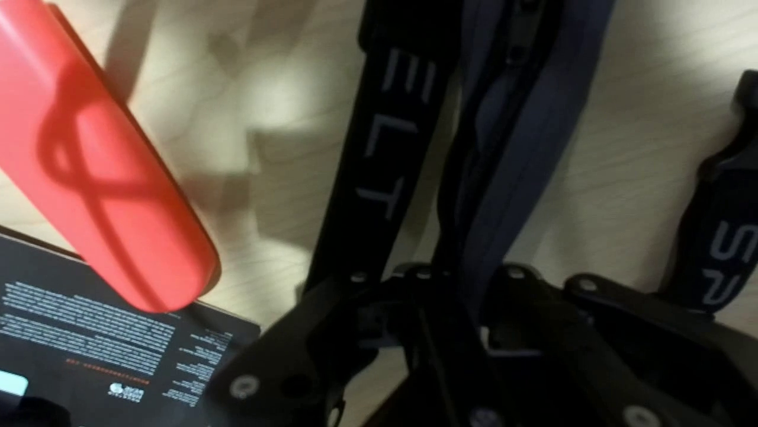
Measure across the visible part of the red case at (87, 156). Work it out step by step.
Real span ~ 4.2 cm
Opposite edges: (28, 197), (136, 123)
Apparent span = sqrt((136 - 28)**2 + (197 - 123)**2) = 131 px
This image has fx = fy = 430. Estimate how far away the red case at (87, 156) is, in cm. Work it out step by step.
Distance from the camera = focal length * real span / apparent span = 430 * 4.2 / 131 = 13.8 cm
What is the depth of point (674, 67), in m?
0.150
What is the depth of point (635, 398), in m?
0.074
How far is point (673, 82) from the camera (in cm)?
15.2
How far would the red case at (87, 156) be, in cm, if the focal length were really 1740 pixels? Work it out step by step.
Distance from the camera = focal length * real span / apparent span = 1740 * 4.2 / 131 = 55.8 cm
